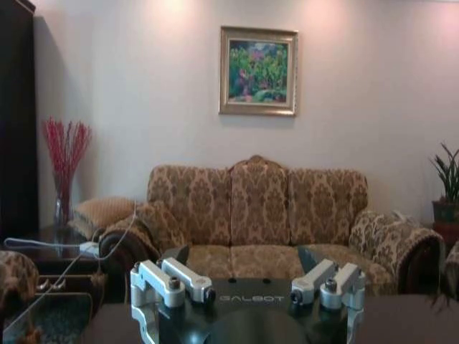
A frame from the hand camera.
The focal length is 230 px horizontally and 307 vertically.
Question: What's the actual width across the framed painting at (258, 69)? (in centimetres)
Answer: Around 77.5 cm

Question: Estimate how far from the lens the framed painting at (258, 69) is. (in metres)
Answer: Around 2.346 m

